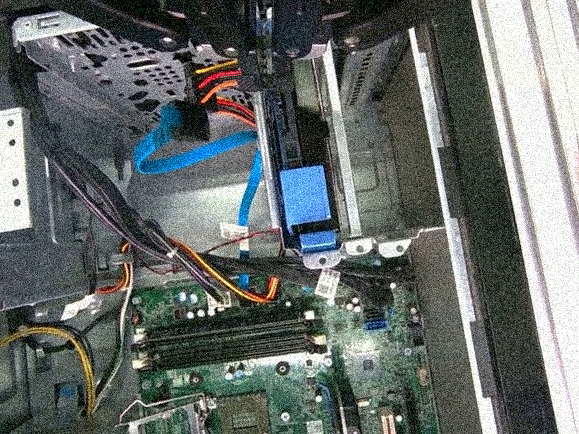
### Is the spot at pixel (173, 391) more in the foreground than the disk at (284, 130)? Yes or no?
no

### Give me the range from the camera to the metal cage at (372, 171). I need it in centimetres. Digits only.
32.1

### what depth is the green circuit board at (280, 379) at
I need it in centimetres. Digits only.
30.1

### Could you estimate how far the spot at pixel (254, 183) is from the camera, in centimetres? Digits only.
26.3

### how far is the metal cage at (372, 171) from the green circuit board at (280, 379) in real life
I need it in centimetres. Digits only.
19.6

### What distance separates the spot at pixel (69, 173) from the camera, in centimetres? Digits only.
21.6

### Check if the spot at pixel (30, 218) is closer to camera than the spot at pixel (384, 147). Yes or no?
yes

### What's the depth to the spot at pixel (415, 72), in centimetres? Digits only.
16.4

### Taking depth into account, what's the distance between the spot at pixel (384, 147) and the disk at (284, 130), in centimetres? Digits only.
16.8

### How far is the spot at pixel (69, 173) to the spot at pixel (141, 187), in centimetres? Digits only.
12.0

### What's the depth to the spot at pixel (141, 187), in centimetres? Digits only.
33.6

